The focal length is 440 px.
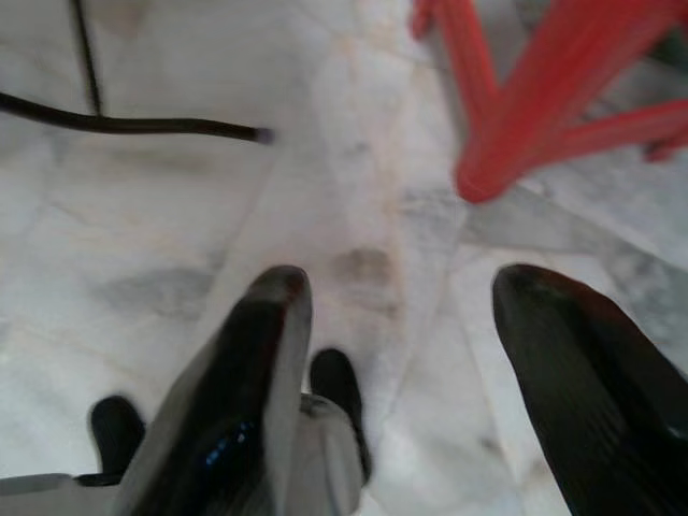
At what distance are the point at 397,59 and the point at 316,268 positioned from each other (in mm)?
386

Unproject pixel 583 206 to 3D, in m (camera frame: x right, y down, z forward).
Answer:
(0.376, -0.072, 0.679)

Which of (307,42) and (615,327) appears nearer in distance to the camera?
(615,327)

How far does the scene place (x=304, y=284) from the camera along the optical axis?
0.315 feet

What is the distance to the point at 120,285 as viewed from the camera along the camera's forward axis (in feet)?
2.235

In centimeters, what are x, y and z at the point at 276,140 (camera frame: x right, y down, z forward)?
(-11.5, -19.0, 73.1)

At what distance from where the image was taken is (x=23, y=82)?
2.725 ft

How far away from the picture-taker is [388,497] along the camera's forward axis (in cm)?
61.7

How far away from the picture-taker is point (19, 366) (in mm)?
670

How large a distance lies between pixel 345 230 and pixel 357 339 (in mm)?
169

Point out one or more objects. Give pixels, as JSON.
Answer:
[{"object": "red stool", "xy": [515, 98]}]

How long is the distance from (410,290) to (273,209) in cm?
25.2

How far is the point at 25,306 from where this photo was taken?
0.684m

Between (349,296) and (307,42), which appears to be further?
(307,42)

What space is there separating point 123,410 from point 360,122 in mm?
548

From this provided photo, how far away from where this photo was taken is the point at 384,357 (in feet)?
2.126

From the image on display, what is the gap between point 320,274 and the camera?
672 millimetres

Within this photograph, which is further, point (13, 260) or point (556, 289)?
point (13, 260)
